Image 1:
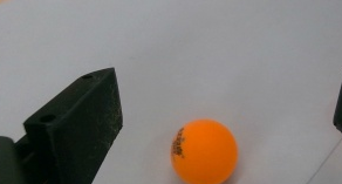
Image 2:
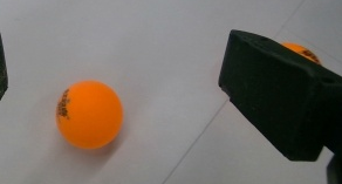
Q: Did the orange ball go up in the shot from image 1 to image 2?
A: yes
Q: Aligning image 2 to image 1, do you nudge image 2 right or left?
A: right
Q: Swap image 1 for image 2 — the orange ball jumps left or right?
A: left
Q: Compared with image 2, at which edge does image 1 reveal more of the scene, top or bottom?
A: top
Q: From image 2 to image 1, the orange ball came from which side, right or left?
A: left
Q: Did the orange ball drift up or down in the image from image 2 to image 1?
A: down
